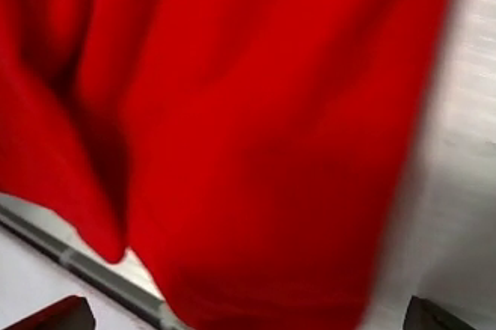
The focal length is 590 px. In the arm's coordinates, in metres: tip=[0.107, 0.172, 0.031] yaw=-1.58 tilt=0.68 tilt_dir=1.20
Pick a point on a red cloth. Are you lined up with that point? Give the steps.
Red cloth: at (175, 59)
Spot straight below the gripper: (271, 289)
Error right in the image ≈ -0.032 m
Error up in the image ≈ 0.053 m
Image right, in the arm's axes = (cos(yaw), sin(yaw)) = (cos(-1.58), sin(-1.58)) = (-0.009, -1.000)
Image up, in the arm's axes = (-sin(yaw), cos(yaw)) = (1.000, -0.009)
Move = error right × image right + error up × image up = -0.032 × (-0.009, -1.000) + 0.053 × (1.000, -0.009) = (0.053, 0.032) m
Target = tip + move = (0.107, 0.172) + (0.053, 0.032) = (0.160, 0.204) m
Distance to move = √(0.053² + 0.032²) = 0.062 m
Lined up (within 0.02 m)? 0.062 ≥ 0.02, so no
